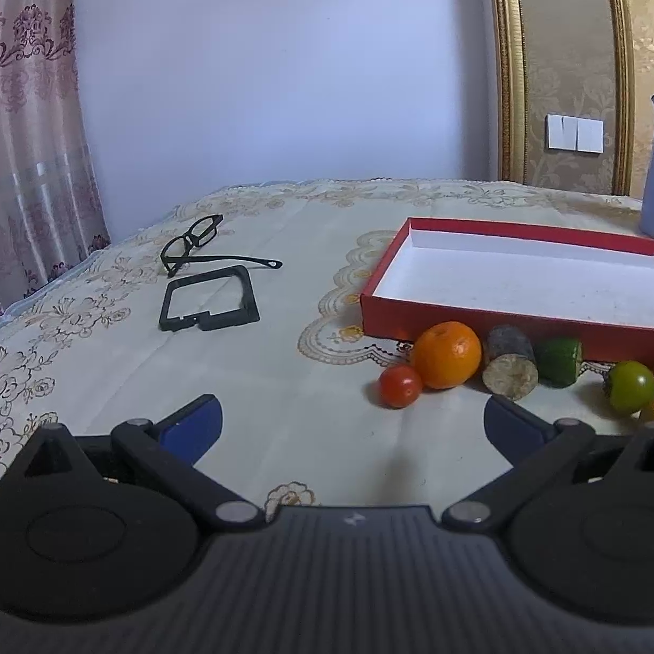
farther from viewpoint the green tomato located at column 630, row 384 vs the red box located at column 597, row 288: red box
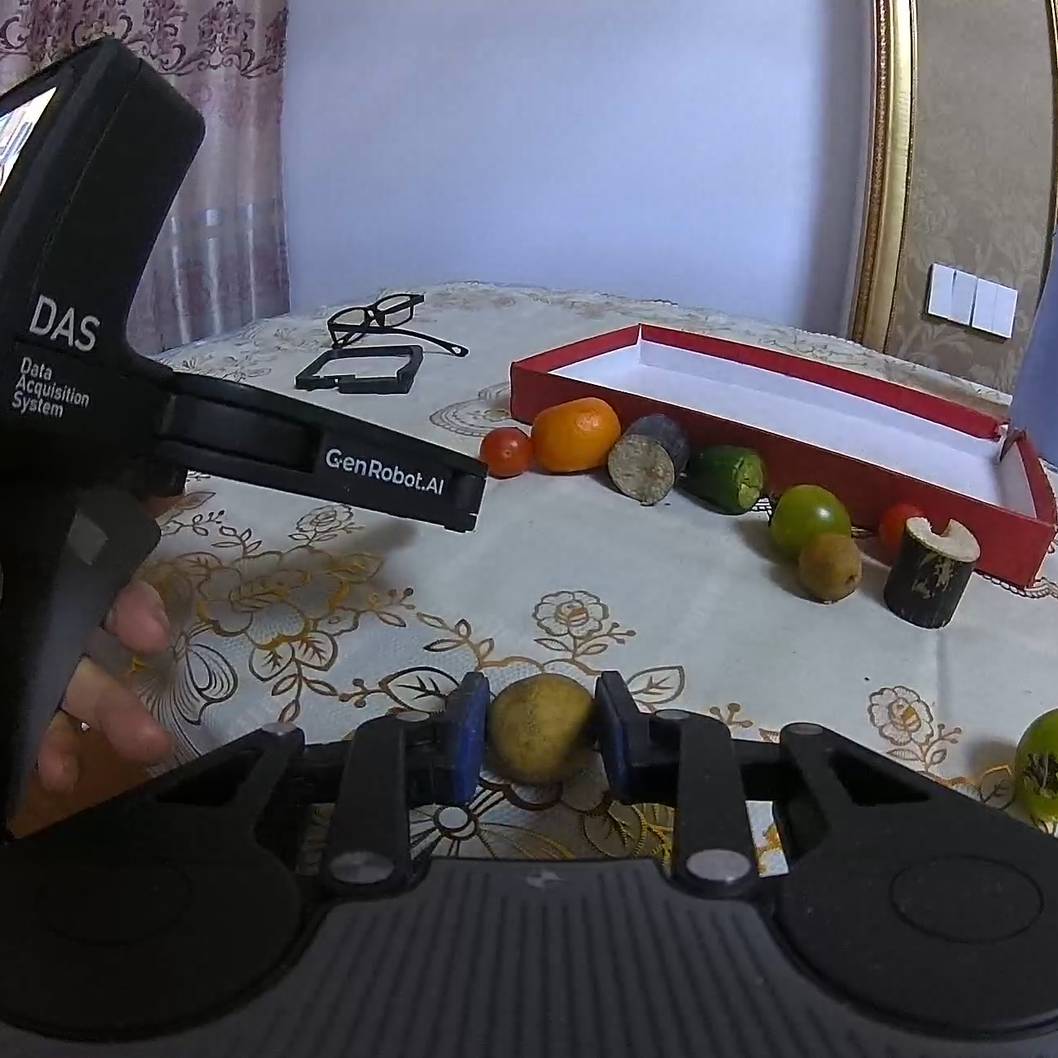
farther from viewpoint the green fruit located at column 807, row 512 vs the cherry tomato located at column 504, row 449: cherry tomato
